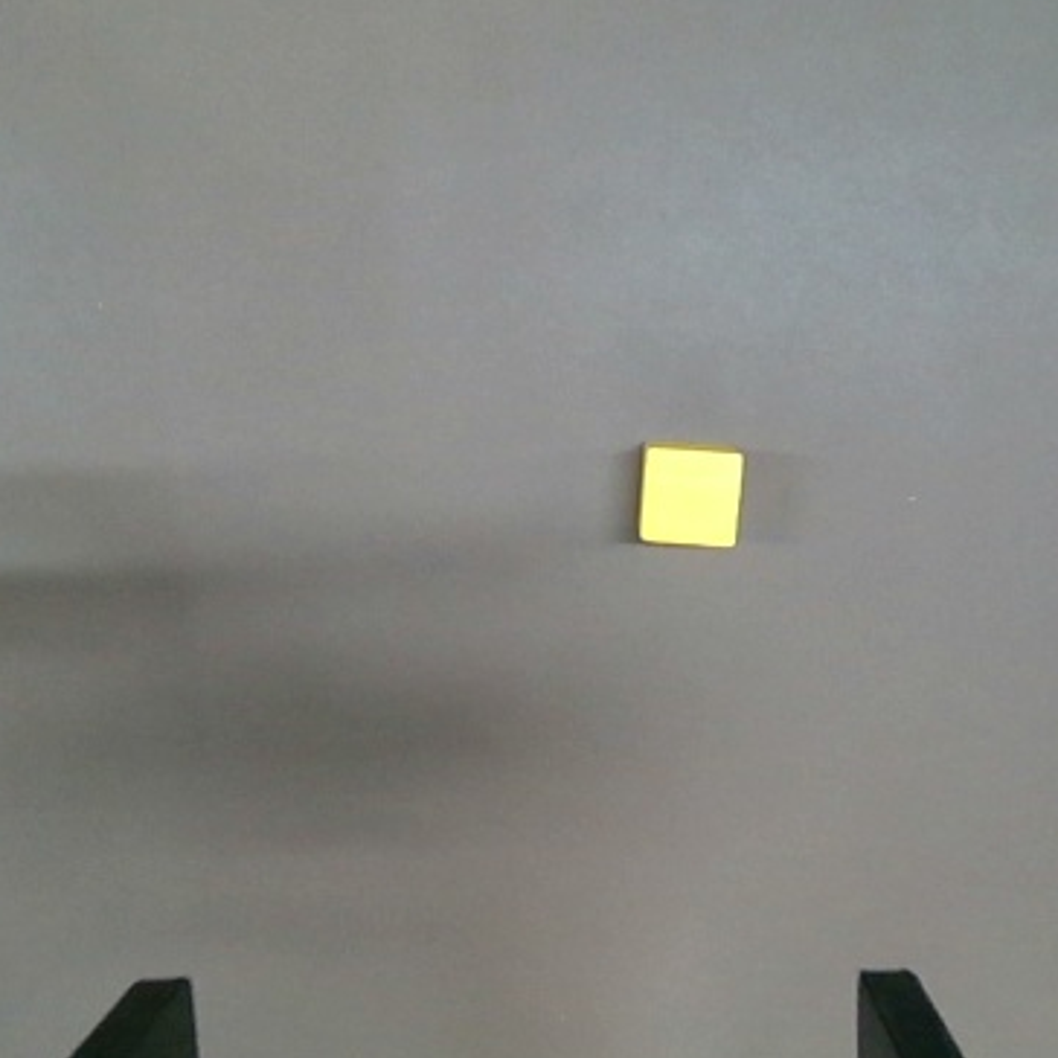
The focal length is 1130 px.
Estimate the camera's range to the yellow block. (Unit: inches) 22.9 in
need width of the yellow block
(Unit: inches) 1.9 in
